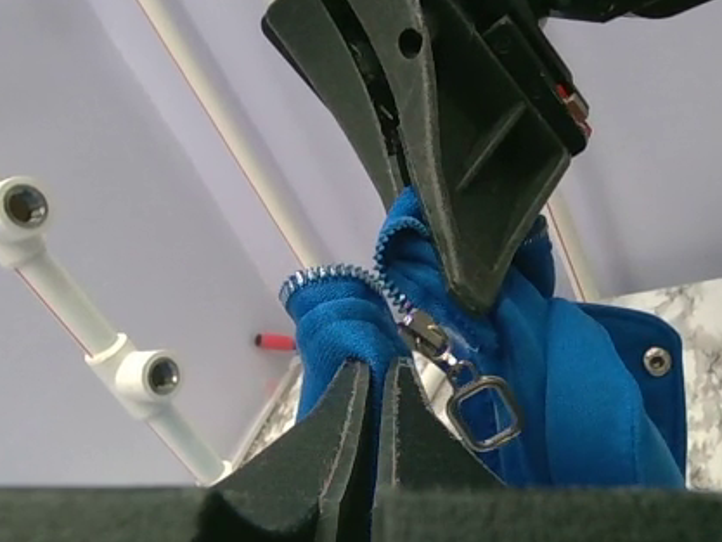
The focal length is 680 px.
farther target (the spot at 201,494, the spot at 158,449) ... The spot at 158,449
Euclidean distance the spot at 158,449 to the spot at 118,438 ... 5.8 cm
the spot at 490,236 camera depth ... 20.0 cm
measured depth of the spot at 0,367 ... 69.3 cm
the spot at 106,63-the spot at 16,338 closer to camera ... The spot at 16,338
est. distance the spot at 0,367 to the spot at 106,63 ... 40.3 cm
